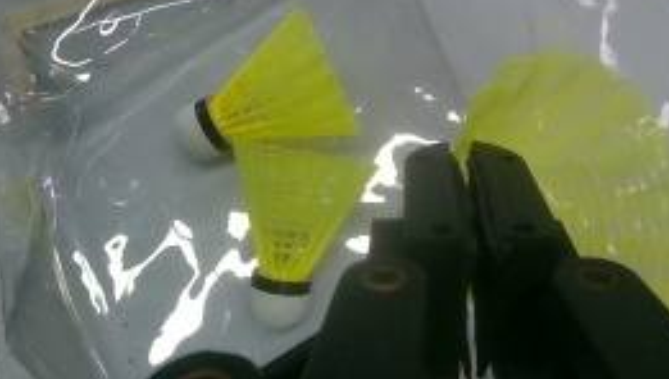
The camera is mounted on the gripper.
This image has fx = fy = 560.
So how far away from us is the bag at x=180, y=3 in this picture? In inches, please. 11 inches
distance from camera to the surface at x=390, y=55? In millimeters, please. 297 millimeters
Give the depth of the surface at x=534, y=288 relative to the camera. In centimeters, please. 8 centimeters
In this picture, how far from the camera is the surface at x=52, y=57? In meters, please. 0.28 meters
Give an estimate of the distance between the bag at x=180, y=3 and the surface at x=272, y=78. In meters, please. 0.08 meters
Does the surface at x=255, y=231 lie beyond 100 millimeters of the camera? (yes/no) Yes
